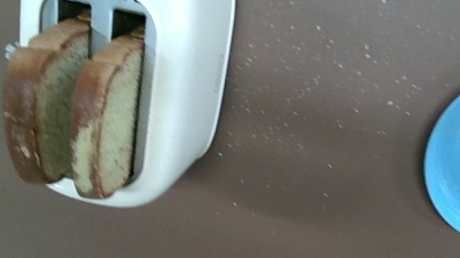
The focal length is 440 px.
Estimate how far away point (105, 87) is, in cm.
27.3
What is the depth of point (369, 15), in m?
0.451
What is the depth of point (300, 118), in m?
0.492
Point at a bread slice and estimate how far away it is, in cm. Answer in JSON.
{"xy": [42, 70], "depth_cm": 27.2}
